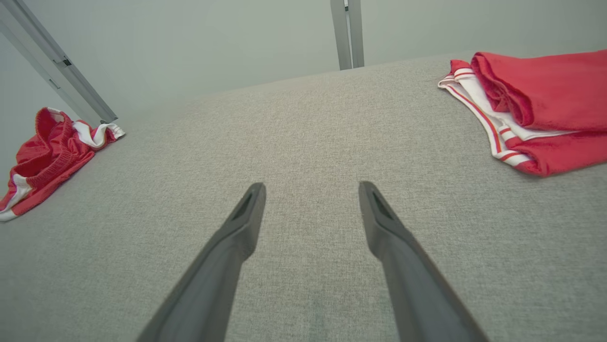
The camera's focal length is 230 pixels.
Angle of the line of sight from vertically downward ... 44°
